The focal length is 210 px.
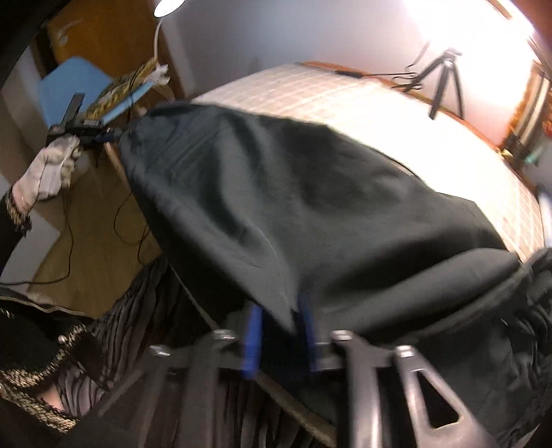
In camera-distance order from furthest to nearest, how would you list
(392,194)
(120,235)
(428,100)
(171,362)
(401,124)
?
(120,235), (428,100), (401,124), (392,194), (171,362)

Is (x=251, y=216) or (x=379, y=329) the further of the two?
(x=251, y=216)

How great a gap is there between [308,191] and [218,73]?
4.007 feet

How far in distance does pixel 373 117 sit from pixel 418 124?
8.8 cm

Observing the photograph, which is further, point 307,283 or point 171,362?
point 307,283

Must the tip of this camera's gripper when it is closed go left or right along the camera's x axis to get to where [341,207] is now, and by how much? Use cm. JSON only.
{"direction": "right", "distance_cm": 5.1}

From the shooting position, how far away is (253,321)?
3.66 inches

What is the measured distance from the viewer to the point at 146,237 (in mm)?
682

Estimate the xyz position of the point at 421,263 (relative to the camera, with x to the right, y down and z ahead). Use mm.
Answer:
(110, 22, 136)

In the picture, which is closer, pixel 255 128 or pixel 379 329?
pixel 379 329

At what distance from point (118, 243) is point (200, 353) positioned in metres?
0.873

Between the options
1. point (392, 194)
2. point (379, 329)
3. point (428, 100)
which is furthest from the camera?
point (428, 100)

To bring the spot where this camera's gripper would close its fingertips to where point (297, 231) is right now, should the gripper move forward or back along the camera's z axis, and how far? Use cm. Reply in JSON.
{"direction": "forward", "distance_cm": 3.5}

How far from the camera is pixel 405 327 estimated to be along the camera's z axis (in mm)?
120

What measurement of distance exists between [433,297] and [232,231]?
0.159 meters

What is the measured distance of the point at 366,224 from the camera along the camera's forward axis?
6.25 inches

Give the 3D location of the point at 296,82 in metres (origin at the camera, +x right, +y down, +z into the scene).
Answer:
(0.037, -0.333, 0.371)

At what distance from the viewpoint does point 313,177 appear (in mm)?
190

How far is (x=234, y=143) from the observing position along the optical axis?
0.223 metres

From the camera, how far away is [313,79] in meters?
0.378

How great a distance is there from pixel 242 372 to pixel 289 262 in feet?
0.307

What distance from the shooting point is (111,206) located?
784 mm

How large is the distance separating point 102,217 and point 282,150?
1.022m

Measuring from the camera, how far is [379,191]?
173mm

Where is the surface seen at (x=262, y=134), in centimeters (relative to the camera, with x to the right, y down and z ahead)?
(-2.0, -11.6, 22.1)

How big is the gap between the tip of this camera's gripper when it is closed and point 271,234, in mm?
52

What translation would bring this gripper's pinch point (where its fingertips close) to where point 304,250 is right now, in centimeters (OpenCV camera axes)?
(1.7, -2.6, 2.6)
